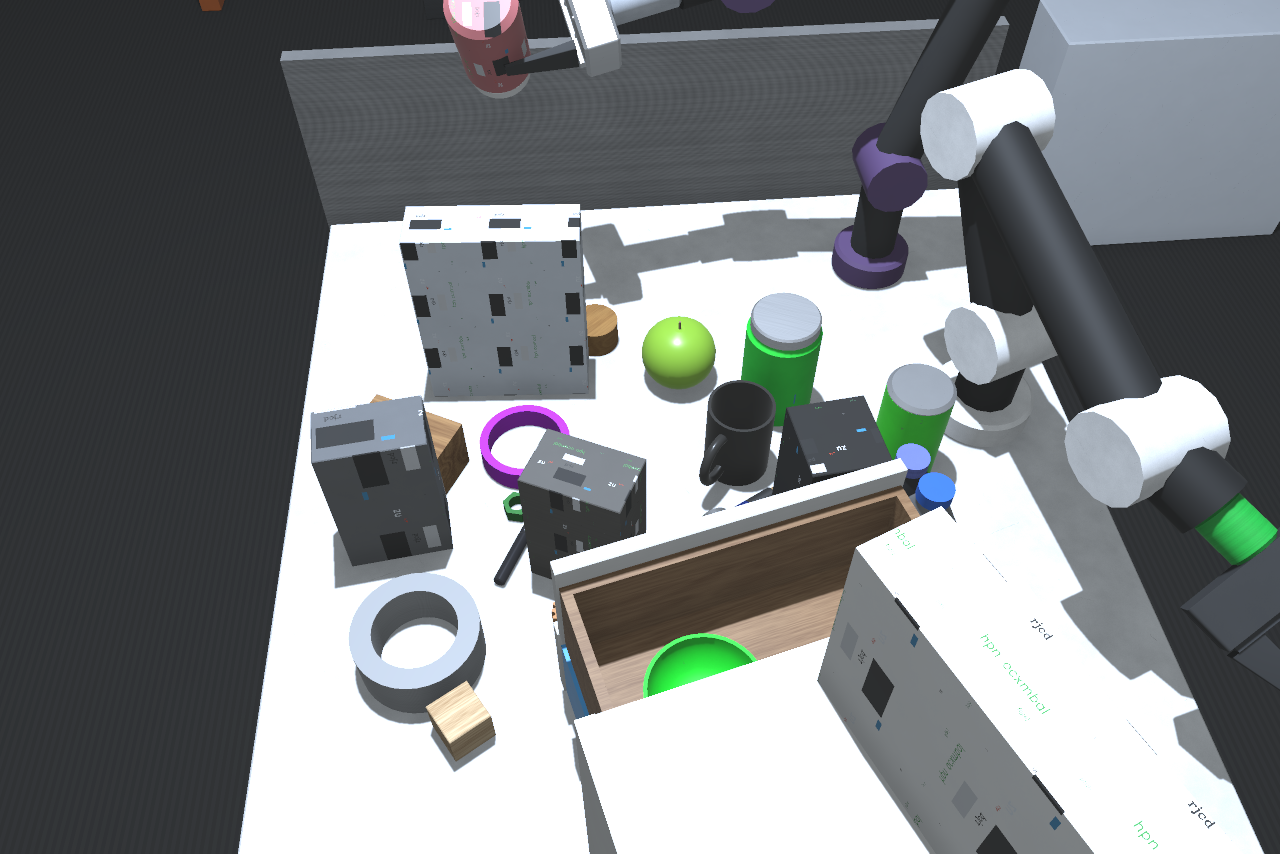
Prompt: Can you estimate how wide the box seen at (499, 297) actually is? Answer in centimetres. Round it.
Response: 17 centimetres

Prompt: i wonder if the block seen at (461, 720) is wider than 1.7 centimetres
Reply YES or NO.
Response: YES

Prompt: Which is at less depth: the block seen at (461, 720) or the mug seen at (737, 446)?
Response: the block

